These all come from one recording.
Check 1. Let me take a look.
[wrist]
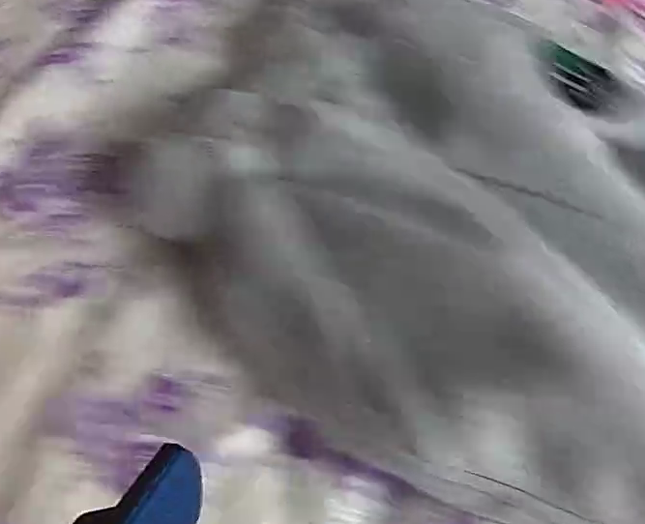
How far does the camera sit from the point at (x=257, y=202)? 20.1 cm
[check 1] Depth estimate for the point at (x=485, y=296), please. 16.7 cm
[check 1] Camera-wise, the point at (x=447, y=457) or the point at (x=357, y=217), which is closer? The point at (x=447, y=457)
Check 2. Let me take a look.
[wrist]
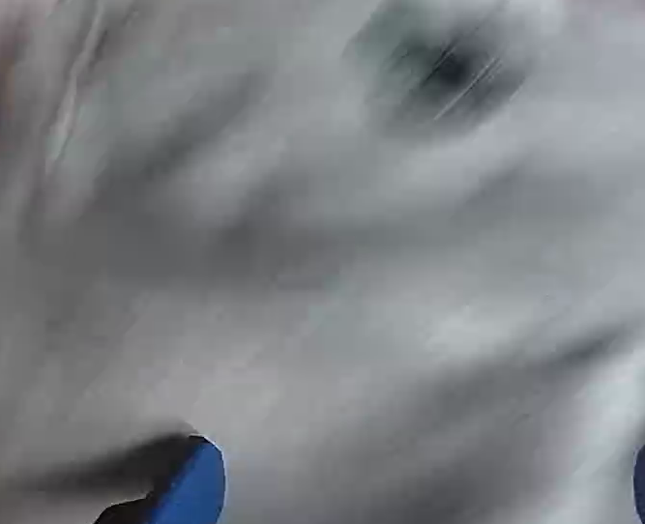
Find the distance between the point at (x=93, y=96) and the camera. 22.2 cm
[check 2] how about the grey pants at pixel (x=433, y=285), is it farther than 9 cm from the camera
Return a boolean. True
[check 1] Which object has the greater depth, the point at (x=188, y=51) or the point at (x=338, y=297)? The point at (x=188, y=51)
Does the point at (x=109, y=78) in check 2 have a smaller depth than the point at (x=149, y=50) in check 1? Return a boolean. True
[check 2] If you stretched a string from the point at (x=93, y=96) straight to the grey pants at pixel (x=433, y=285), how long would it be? 15.4 cm
